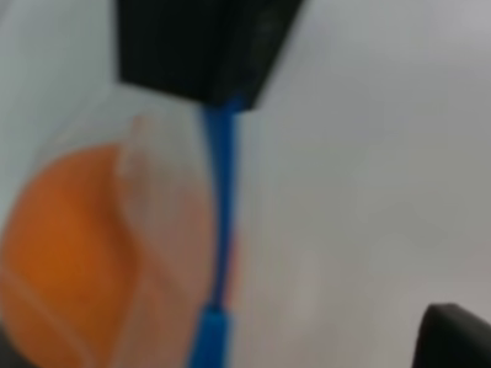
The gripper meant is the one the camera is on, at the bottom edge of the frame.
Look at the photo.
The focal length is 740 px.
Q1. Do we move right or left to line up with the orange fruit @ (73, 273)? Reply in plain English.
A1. Left, judging by the image.

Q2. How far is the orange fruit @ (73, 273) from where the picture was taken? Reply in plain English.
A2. 24.1 cm.

